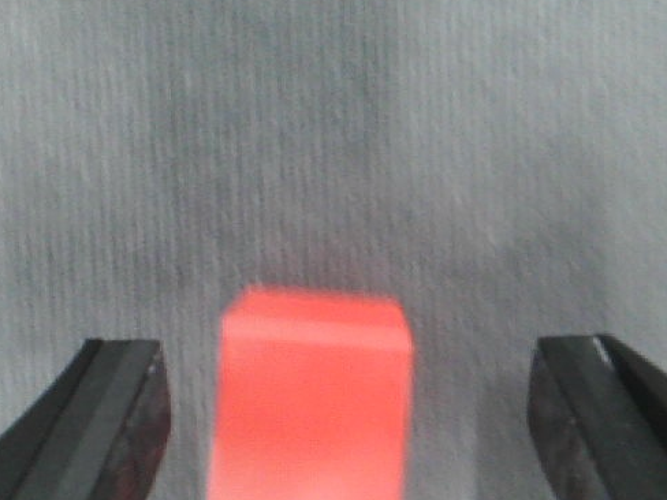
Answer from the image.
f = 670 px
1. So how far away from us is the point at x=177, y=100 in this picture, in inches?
5.8 in
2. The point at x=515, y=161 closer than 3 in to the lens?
no
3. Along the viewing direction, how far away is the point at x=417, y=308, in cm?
15.1 cm
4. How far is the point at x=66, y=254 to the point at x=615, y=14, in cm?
13.2 cm
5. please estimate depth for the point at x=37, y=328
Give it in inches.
6.0 in
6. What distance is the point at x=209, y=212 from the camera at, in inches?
5.9 in
